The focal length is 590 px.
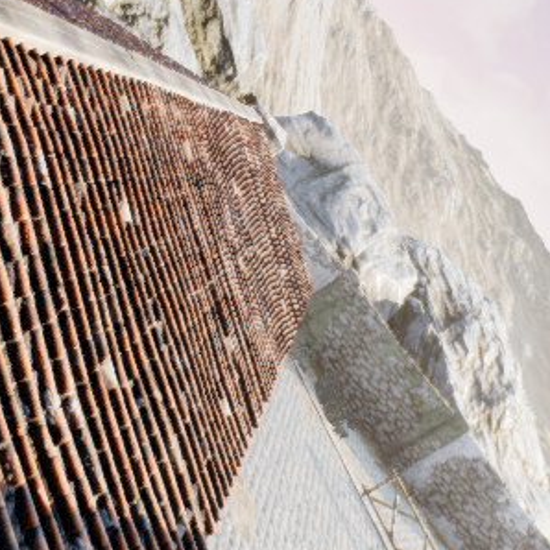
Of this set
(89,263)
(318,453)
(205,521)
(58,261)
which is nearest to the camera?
(58,261)

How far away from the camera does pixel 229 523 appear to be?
37.7ft

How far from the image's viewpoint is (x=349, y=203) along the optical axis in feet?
80.1

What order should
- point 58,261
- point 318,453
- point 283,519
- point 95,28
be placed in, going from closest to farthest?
1. point 58,261
2. point 95,28
3. point 283,519
4. point 318,453

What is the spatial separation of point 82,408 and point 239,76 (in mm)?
17322

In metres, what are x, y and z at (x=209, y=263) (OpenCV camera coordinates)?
(-0.80, -0.17, 7.05)

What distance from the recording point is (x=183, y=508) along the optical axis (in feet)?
15.6

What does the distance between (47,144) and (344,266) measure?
18.5m

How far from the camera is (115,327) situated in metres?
4.45

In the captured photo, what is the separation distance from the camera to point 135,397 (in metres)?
4.51

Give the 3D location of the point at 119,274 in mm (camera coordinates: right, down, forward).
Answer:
(-1251, -24, 4634)

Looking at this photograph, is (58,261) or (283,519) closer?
(58,261)

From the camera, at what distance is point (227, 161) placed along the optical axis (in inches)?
368

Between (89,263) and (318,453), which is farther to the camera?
(318,453)

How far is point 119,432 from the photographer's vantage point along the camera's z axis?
402cm

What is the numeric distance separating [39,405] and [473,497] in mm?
22362

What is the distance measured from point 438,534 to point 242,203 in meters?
18.0

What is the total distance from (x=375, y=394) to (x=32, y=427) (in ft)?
66.5

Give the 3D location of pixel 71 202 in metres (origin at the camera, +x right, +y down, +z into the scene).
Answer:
(-1.51, -0.55, 4.20)

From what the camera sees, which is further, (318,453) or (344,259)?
(344,259)

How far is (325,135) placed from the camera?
26.8 m

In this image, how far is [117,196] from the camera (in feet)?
16.1

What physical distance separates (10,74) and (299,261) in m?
10.4
